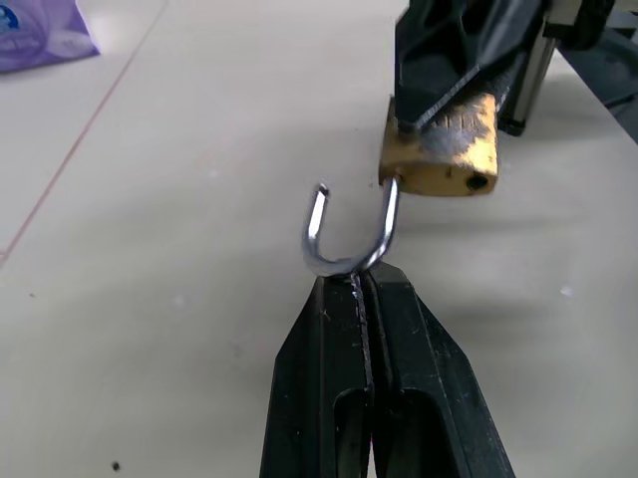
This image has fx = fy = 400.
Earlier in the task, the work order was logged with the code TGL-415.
Input: How far does the brass padlock near x=439, y=148 sit from point x=105, y=76? No need to be exact.
Output: 35 centimetres
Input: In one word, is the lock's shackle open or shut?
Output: Open
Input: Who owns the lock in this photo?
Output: The photo can't tell us who owns it.
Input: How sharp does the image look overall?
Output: Somewhat soft and blurry
Input: How far away does the brass padlock near x=439, y=148 sit from the point where this was shot? No need to be exact.
Output: 8 centimetres
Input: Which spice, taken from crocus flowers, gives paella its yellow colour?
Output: Saffron
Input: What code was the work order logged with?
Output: TGL-415
